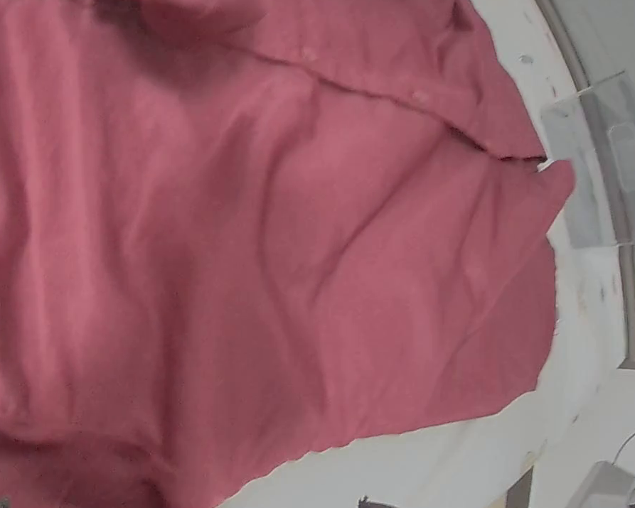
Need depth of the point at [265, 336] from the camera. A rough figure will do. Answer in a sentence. From where the picture was taken, the point at [265, 336] is about 18cm away.
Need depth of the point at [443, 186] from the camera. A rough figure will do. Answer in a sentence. From where the picture was taken, the point at [443, 186] is about 30cm away.
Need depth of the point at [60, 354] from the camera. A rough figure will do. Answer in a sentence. From where the picture was taken, the point at [60, 354] is about 12cm away.
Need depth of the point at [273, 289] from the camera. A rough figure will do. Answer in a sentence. From where the picture was taken, the point at [273, 289] is about 19cm away.
